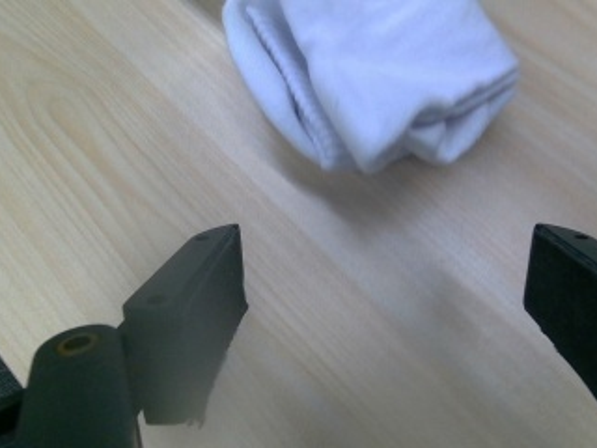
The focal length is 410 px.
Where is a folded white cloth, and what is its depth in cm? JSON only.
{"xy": [383, 77], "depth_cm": 11.6}
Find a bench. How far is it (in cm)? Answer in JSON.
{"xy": [73, 140], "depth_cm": 16.3}
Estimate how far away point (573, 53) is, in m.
0.164
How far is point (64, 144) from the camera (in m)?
0.163
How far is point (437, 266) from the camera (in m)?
0.146
